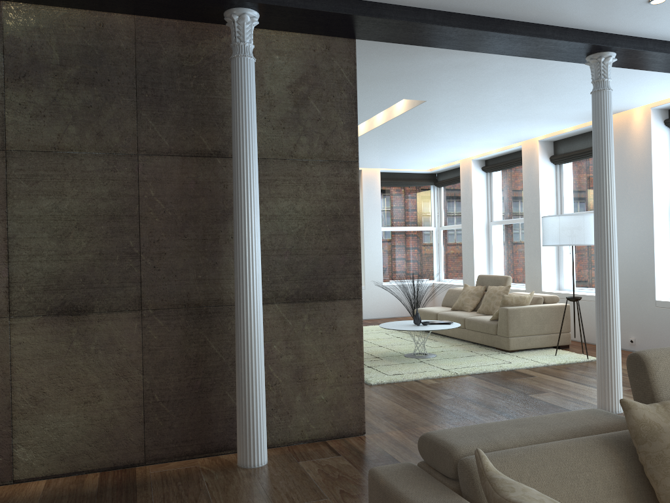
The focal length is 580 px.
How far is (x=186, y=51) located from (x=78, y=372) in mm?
2181

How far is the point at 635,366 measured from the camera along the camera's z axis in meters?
2.16

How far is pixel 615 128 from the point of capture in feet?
24.7

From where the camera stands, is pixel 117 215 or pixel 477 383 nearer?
pixel 117 215

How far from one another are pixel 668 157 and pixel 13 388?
7.30 metres

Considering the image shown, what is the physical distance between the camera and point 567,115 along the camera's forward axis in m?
7.30

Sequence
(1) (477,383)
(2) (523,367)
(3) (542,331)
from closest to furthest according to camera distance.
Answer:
(1) (477,383), (2) (523,367), (3) (542,331)

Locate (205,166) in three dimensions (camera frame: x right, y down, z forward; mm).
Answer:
(-866, -568, 3888)

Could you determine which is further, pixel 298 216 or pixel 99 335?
pixel 298 216

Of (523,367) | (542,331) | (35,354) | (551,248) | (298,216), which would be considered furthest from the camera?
(551,248)

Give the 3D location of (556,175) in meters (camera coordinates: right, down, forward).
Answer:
(3.46, -1.19, 9.06)

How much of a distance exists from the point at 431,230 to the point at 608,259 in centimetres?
783

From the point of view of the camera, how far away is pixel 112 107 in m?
3.70

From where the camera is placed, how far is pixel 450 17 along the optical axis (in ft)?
13.3

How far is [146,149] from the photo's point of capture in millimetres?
3764

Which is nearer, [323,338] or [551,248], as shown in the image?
[323,338]

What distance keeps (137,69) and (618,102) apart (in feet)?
17.9

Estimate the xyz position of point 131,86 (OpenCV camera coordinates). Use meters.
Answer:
(-1.31, -1.06, 3.74)

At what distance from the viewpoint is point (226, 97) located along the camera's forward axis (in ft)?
12.9

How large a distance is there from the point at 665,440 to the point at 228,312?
8.97 ft

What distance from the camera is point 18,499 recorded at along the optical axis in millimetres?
3265

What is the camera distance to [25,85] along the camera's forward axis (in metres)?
3.53

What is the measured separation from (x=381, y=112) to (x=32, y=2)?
15.5ft
